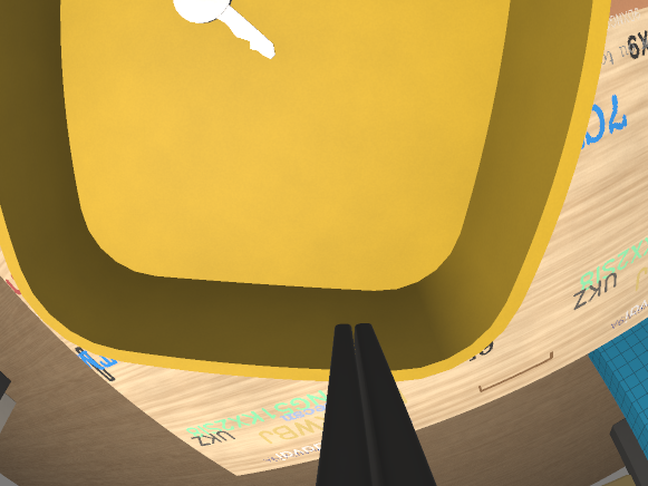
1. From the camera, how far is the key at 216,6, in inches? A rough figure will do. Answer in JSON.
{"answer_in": 4}
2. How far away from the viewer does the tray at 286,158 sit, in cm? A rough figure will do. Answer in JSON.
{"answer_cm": 13}
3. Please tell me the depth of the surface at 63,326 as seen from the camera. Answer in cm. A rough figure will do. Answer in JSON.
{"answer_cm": 11}
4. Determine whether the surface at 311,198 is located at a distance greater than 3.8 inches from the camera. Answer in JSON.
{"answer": true}
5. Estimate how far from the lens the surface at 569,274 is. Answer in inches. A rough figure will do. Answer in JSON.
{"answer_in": 6}
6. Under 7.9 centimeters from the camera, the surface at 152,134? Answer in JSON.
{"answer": false}
